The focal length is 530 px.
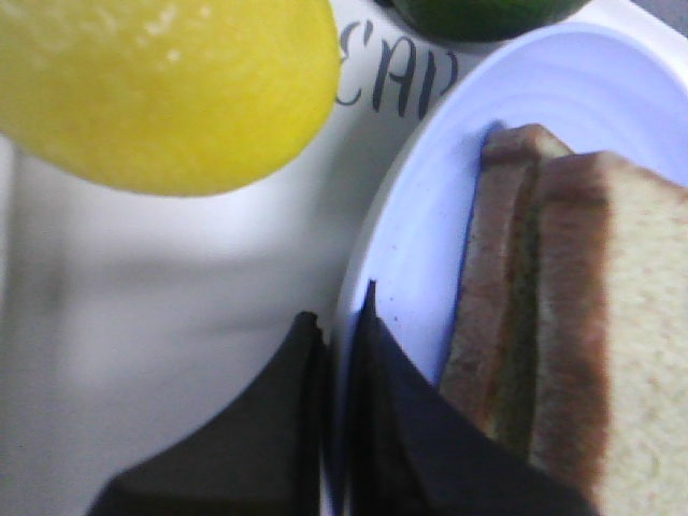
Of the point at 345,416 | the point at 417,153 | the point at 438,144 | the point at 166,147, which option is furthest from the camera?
the point at 438,144

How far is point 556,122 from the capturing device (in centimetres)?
20.0

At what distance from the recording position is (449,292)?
6.78 inches

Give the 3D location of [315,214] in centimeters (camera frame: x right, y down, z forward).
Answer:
(-0.9, -0.6, 15.9)

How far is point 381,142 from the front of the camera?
0.587ft

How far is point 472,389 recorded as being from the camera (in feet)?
0.50

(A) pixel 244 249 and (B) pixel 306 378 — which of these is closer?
(B) pixel 306 378

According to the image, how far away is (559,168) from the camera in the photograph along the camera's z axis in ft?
0.52

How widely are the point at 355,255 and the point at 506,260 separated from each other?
0.06 m

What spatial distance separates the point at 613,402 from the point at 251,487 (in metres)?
0.11

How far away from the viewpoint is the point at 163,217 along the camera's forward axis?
0.13 meters

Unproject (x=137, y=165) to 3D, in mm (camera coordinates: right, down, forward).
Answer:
(-35, -12, 90)

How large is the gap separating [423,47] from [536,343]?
0.370 feet

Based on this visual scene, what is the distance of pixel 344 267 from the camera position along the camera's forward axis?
0.16 metres

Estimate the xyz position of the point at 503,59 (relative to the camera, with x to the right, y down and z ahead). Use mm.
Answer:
(48, -53, 160)

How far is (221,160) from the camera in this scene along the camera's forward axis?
9.5 centimetres

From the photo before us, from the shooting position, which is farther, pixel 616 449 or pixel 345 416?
pixel 616 449

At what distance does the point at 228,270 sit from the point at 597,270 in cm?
9.9

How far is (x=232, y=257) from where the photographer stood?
14.1 cm

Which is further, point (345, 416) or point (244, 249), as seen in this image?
point (244, 249)

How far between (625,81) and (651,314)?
90mm

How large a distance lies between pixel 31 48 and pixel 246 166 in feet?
0.13

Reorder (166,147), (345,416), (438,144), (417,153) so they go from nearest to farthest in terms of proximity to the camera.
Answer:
(166,147), (345,416), (417,153), (438,144)
